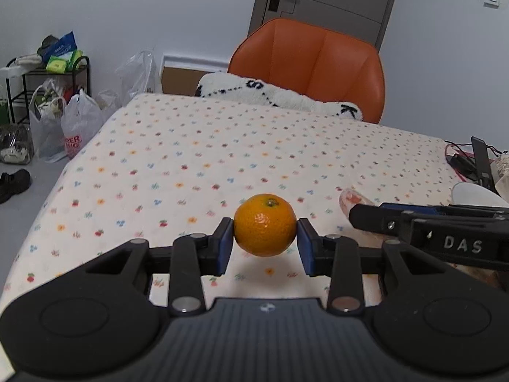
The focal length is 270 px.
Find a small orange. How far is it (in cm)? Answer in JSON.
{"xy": [266, 224], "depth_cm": 13.9}
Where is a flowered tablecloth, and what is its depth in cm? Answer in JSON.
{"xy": [203, 153], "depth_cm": 31.8}
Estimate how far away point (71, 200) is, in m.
0.201
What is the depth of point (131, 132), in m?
0.322
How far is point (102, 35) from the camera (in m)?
1.335
